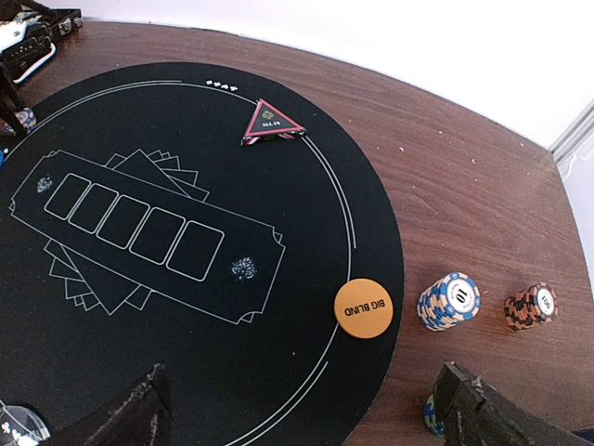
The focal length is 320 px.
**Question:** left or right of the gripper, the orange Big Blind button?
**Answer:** right

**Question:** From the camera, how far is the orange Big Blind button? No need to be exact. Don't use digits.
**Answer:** twenty-three centimetres

